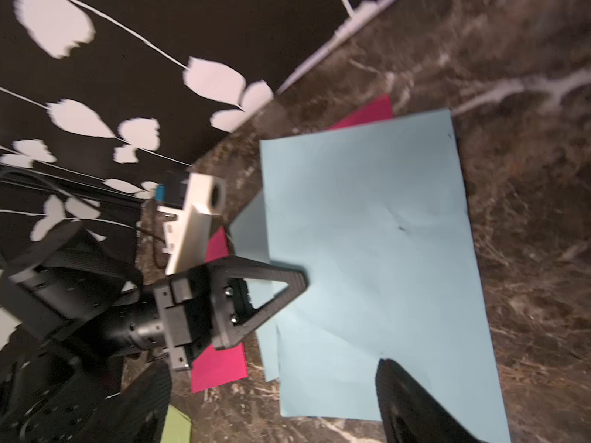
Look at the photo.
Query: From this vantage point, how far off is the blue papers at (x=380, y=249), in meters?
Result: 0.206m
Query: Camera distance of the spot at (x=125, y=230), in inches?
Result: 27.7in
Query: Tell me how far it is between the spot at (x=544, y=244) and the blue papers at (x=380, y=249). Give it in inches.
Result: 3.6in
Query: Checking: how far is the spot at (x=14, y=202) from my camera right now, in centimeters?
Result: 53.3cm
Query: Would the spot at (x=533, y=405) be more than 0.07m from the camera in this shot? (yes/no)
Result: yes
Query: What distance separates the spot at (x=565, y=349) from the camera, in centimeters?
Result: 15.3cm
